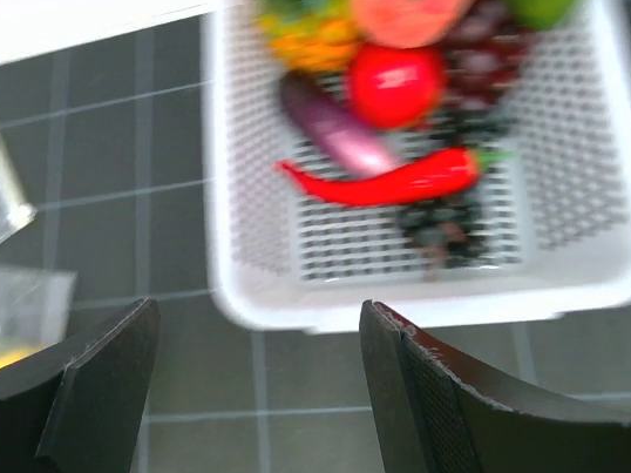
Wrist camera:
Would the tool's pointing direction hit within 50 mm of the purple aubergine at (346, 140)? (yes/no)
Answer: no
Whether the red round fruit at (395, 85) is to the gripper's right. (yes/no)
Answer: yes
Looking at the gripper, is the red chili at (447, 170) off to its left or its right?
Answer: right
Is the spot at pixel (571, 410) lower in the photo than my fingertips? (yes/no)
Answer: yes
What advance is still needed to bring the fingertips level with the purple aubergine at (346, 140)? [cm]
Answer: 22.8 cm
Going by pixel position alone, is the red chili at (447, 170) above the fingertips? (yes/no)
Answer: yes
